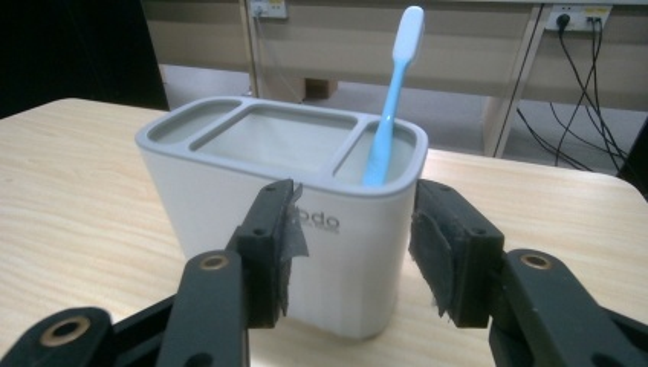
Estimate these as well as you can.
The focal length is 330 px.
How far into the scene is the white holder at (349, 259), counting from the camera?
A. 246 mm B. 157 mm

B

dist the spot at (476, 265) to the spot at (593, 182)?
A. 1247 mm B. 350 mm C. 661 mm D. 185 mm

B

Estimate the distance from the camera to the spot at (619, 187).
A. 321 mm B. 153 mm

A

